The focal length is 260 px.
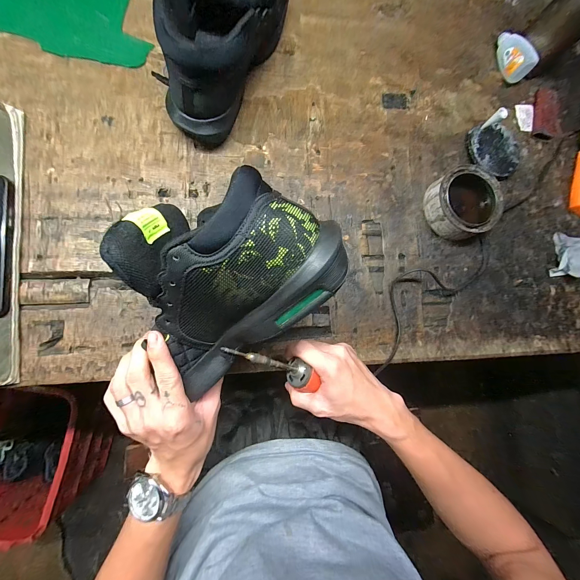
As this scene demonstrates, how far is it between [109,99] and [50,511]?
0.907 m

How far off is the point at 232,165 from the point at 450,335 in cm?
42.4

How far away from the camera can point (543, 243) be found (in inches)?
17.83

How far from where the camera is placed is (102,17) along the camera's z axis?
1.237 ft

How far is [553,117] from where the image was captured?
45.8 centimetres

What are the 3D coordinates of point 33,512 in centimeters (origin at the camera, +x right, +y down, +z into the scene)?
(-69.2, 60.1, 71.3)

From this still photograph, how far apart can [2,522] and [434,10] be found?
1484 millimetres

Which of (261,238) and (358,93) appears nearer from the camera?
(261,238)

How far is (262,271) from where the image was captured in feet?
0.690

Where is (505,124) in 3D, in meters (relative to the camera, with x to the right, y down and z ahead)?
(0.377, -0.290, 0.461)

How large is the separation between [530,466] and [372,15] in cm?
165.8

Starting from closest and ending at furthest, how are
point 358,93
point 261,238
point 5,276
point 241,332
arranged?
point 261,238 < point 241,332 < point 5,276 < point 358,93

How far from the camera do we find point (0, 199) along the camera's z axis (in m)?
0.325

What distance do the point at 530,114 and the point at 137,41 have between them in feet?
2.157

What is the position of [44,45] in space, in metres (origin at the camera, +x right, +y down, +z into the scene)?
(-0.340, -0.340, 0.366)

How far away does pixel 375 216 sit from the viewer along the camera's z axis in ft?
1.372

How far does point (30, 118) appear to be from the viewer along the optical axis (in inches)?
13.84

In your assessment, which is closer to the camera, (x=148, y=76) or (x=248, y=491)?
(x=248, y=491)

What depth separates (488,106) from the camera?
0.466 m

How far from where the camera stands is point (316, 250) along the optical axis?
21.7cm

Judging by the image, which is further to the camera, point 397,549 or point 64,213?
point 64,213

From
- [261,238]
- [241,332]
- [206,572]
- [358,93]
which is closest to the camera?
[261,238]

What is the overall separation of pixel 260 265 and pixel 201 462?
0.230 meters
